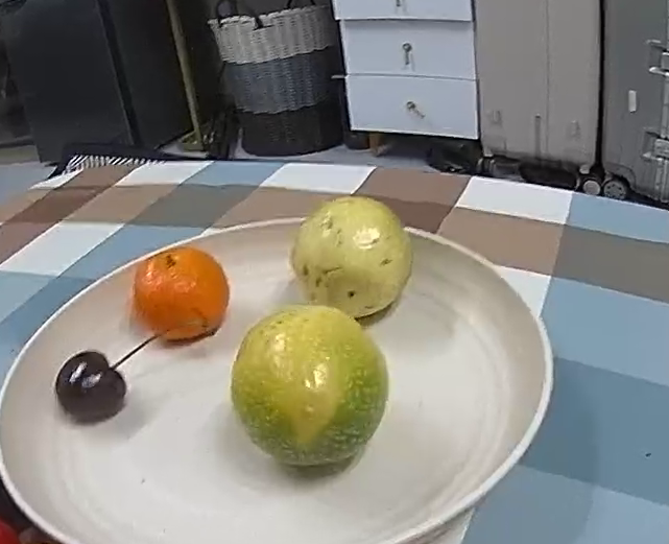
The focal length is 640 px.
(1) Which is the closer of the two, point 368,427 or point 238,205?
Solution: point 368,427
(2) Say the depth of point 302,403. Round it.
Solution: 7 inches
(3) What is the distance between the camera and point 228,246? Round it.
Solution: 13 inches
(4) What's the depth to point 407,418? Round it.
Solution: 9 inches
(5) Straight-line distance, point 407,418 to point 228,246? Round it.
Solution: 6 inches
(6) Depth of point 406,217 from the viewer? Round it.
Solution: 16 inches
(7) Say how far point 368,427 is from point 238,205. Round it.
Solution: 11 inches
